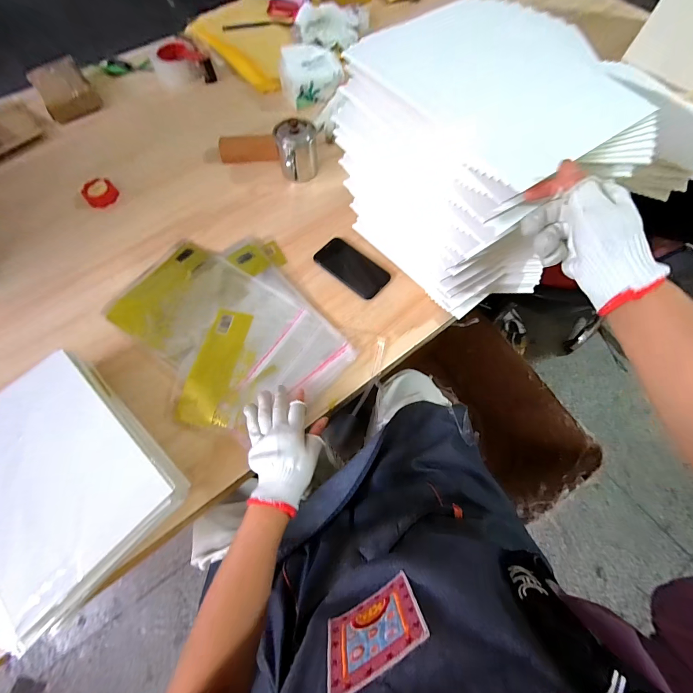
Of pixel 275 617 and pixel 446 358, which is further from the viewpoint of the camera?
pixel 446 358

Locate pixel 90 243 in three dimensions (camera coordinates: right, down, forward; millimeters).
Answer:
(-533, -215, 673)

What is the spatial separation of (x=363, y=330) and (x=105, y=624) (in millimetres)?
1289

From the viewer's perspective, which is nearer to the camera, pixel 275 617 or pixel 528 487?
pixel 275 617

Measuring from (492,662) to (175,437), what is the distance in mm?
480

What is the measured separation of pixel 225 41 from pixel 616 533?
2024 millimetres

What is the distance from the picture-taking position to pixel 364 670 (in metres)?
0.224

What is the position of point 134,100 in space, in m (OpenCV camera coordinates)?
(-0.537, -0.624, 0.818)

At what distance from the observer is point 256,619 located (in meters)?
0.352

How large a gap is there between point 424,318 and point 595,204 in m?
0.346

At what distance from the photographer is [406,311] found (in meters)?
0.614

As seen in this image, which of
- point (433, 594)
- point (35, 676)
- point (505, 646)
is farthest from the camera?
point (35, 676)

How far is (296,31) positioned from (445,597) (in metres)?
1.217

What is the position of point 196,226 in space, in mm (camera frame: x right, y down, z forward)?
(-314, -250, 676)

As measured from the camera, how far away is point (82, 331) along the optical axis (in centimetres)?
61.0

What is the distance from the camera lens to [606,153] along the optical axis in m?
0.350

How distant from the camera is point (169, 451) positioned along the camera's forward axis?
1.630 ft

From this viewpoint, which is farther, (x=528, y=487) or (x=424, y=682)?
(x=528, y=487)

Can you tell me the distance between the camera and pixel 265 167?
0.735 m

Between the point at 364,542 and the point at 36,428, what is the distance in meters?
0.462

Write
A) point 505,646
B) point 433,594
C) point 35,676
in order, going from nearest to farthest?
1. point 505,646
2. point 433,594
3. point 35,676

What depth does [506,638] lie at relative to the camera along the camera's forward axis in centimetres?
19.7

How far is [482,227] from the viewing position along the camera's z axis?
35.5 cm
